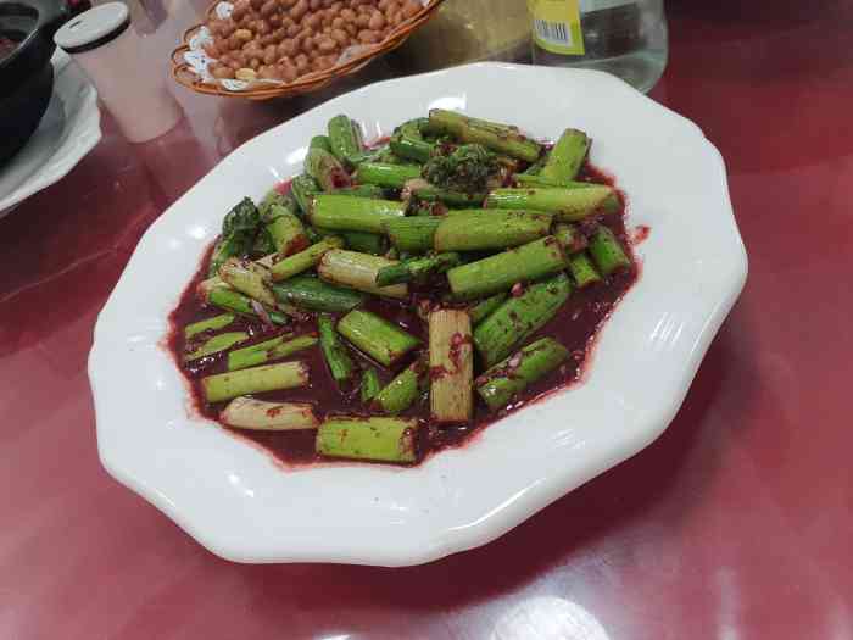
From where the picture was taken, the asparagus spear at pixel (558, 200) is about 19.3 inches away.
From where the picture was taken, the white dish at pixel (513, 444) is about 16.3 inches away.
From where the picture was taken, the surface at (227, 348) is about 20.4 inches away.
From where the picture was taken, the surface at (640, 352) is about 16.6 inches away.
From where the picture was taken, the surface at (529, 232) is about 18.7 inches away.
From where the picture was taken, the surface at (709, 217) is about 17.7 inches away.
